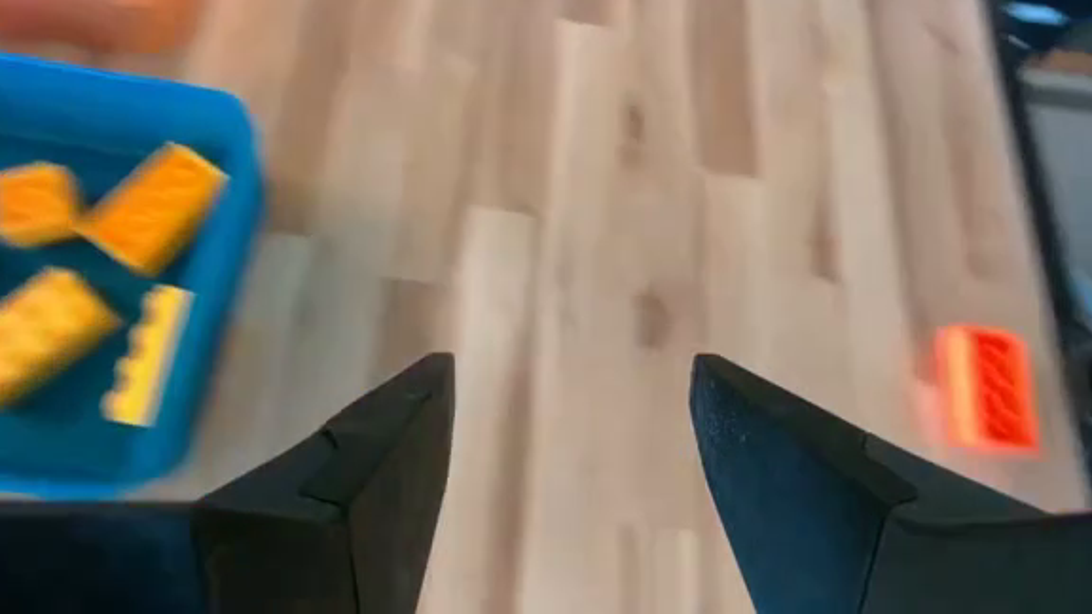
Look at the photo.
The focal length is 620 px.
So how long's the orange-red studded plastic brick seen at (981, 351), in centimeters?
6.7 cm.
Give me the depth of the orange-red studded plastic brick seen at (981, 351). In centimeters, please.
34.1 cm.
